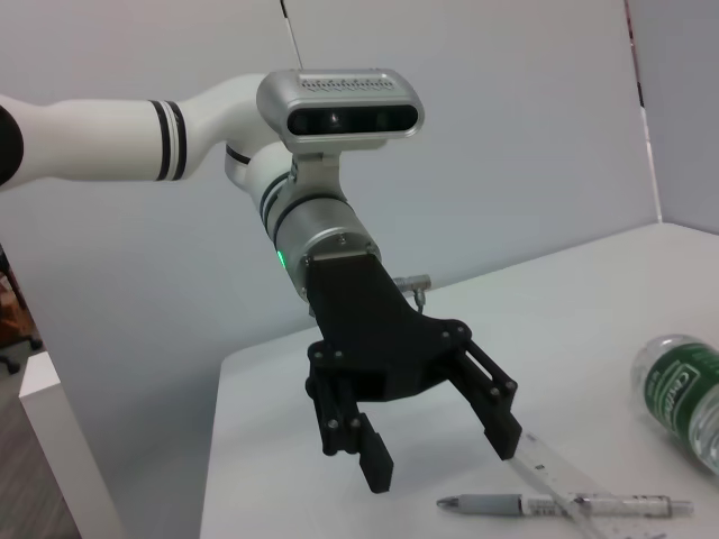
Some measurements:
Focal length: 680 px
[request] Taking depth into account, what's the distance between the surface at [16, 226] and the surface at [89, 483]?
A: 68.2 in
B: 26.6 in
C: 42.6 in
[reply] C
[request] How much is the distance from the surface at [467, 34] to the surface at [500, 258]?
A: 22.9 in
B: 11.0 in
C: 47.5 in
[reply] B
[request] What's the z-distance of the surface at [140, 368] from the camera?
A: 10.0 in
B: 18.3 in
C: 33.7 in
[reply] C
[request] Report the depth value at the surface at [500, 258].
A: 34.7 in
B: 248.6 in
C: 129.0 in
D: 66.9 in
[reply] A
[request] Is the surface at [12, 472] less than 53 in from the camera?
A: Yes
B: No
[reply] B
[request] what is distance of the surface at [16, 226] to the camera
A: 139.4 in
B: 66.1 in
C: 31.3 in
D: 14.8 in
[reply] C
